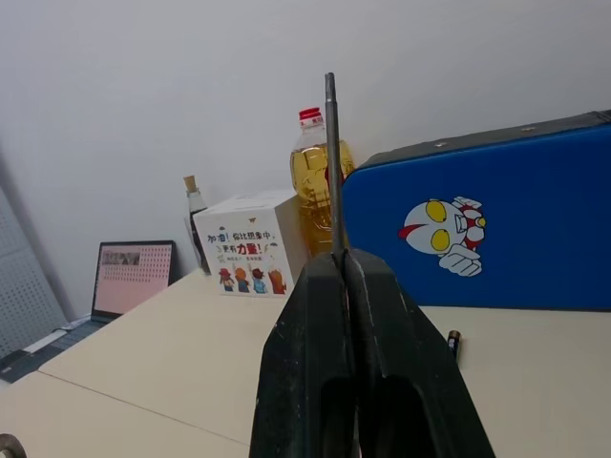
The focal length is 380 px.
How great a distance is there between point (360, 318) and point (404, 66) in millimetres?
535

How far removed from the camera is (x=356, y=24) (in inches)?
21.26

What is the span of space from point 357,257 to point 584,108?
50.3cm

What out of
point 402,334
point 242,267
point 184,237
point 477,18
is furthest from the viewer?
point 184,237

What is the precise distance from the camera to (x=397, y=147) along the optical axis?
22.29 inches

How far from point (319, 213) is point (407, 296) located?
474 millimetres

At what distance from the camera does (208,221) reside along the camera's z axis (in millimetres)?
622

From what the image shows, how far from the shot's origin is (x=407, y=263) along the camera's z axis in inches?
18.00

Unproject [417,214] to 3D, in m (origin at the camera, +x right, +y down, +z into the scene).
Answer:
(0.135, -0.015, 0.435)

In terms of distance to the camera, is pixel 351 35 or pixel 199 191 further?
pixel 199 191

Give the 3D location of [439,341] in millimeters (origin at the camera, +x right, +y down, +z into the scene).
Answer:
(24, 20, 64)

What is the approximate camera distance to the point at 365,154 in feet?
1.946

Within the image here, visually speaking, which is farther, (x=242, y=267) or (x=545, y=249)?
(x=242, y=267)

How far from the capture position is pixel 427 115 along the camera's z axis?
1.746 feet

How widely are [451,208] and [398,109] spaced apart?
20.5 centimetres

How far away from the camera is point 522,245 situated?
391 millimetres

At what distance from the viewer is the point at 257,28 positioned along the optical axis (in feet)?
2.029

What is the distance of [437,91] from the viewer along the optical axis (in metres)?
0.515

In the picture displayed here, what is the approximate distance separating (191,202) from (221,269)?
0.610 feet

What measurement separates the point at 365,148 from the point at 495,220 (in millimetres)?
251

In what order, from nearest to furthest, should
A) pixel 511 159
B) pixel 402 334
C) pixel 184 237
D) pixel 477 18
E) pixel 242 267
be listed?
1. pixel 402 334
2. pixel 511 159
3. pixel 477 18
4. pixel 242 267
5. pixel 184 237

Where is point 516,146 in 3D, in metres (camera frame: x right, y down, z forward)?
(0.214, -0.081, 0.370)

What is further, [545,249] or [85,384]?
[85,384]
